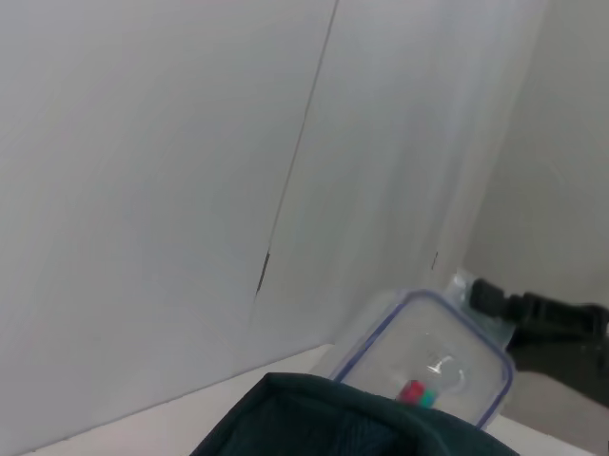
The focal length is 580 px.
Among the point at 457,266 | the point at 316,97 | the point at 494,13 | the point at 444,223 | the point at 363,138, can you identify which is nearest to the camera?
the point at 316,97

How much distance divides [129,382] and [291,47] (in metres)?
0.332

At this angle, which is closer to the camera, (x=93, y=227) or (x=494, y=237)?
(x=93, y=227)

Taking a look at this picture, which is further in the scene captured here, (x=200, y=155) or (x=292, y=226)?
(x=292, y=226)

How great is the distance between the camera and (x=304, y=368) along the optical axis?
74.1cm

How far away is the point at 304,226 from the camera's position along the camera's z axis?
2.227 ft

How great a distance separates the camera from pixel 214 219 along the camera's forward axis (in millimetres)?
519

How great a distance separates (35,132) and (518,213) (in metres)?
1.446

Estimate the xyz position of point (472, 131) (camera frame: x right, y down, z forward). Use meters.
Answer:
(0.371, -0.212, 1.241)

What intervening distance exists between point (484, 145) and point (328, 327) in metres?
0.762

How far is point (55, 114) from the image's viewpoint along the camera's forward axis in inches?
13.75

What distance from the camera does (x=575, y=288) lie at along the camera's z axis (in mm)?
1516

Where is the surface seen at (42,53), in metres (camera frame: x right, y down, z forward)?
(-0.144, -0.100, 0.330)

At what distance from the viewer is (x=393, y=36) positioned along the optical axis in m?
0.732

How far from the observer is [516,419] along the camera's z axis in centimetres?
156.8

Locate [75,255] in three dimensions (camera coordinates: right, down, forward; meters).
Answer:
(-0.150, 0.016, 0.395)

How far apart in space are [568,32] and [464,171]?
1.892 feet

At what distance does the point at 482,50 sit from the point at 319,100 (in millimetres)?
622

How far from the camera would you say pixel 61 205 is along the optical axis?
0.372 meters

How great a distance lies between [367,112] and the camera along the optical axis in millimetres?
734

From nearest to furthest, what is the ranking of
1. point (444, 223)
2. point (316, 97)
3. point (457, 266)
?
point (316, 97)
point (444, 223)
point (457, 266)

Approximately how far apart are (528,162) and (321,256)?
103.7 cm

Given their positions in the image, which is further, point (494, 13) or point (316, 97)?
point (494, 13)
